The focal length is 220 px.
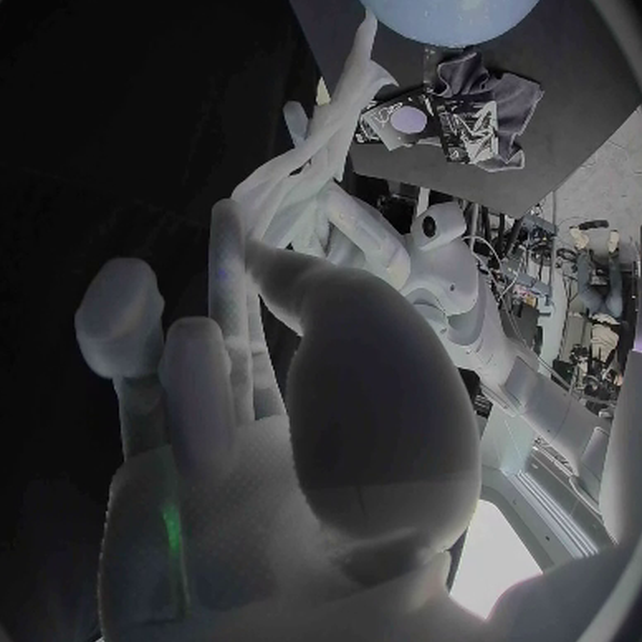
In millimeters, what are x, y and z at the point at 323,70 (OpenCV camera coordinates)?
(20, -418, 352)

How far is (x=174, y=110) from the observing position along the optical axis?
0.342 metres

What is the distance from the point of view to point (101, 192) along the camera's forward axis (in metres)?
0.258

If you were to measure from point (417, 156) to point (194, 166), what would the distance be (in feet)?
2.012

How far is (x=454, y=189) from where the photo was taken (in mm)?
617

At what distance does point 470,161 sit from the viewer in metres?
0.419

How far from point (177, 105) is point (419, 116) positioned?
554 millimetres

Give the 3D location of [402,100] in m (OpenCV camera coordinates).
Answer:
(0.186, -0.369, 0.368)

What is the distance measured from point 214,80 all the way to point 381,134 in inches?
18.02

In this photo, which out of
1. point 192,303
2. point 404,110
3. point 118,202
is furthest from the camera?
point 192,303

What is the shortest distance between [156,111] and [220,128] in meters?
0.206

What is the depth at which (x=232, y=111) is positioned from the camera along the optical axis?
498 millimetres

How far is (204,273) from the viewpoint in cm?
57.9

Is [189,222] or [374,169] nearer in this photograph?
[189,222]

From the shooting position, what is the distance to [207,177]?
0.501 metres

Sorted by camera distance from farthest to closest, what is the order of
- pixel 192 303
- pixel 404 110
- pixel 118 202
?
pixel 192 303
pixel 404 110
pixel 118 202

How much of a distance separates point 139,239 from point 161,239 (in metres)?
0.059

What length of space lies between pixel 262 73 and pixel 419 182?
1.983 ft

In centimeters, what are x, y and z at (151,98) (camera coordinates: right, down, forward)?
(-34.3, -38.1, 28.3)

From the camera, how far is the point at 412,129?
445mm

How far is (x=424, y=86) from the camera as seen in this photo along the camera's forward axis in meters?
0.316
